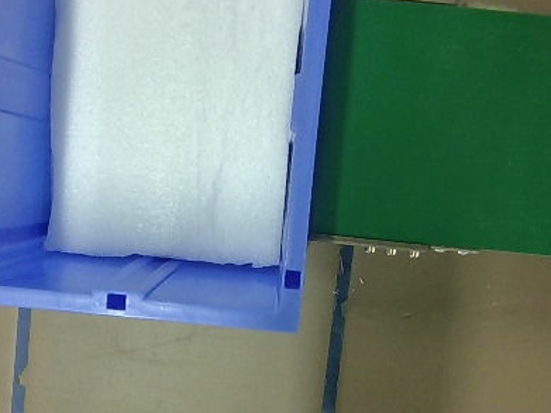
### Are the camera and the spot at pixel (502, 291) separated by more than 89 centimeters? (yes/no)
no

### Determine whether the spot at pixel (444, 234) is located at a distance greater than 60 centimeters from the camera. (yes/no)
no

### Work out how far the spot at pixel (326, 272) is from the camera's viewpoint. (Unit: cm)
50.2

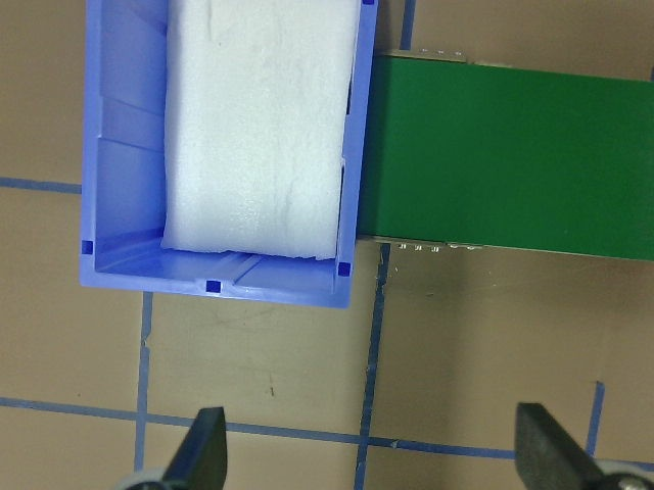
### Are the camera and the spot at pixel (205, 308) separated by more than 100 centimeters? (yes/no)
no

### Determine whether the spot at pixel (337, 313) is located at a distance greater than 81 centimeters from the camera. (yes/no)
no

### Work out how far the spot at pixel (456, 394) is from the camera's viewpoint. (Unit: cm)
51.0

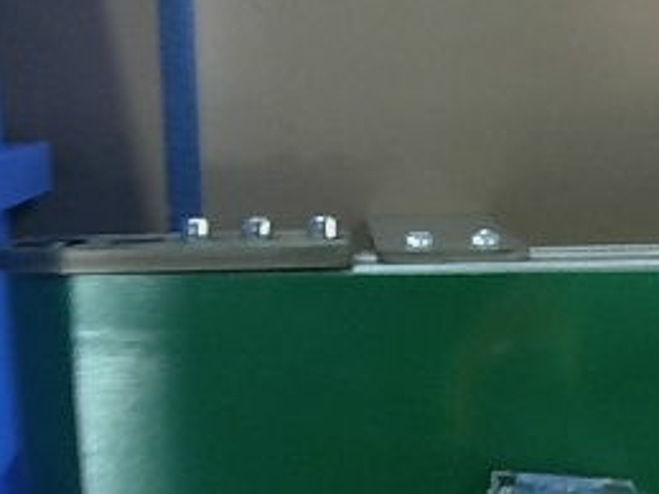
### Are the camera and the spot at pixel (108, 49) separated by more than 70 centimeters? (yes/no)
no

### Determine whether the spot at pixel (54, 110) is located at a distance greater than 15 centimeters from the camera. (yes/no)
yes

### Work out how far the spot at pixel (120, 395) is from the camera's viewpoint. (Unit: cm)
28.8

